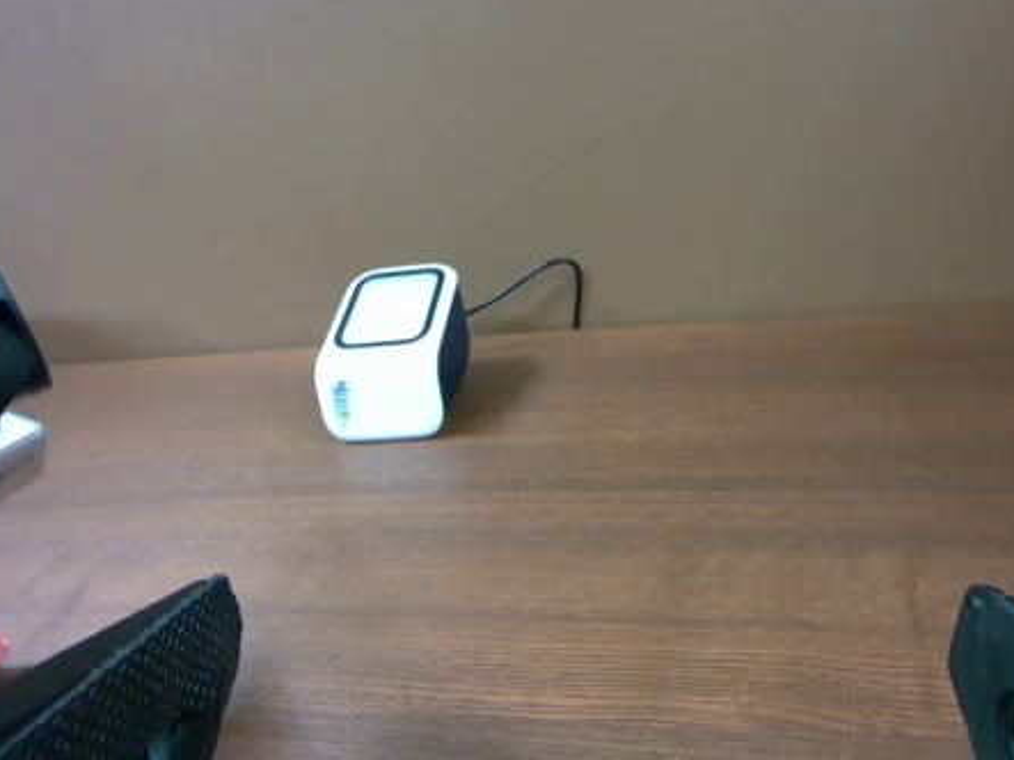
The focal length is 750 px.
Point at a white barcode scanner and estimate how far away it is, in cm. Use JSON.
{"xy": [397, 349], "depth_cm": 50.4}
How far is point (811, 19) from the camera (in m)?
0.518
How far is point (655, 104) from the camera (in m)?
0.560
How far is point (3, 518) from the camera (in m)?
0.498
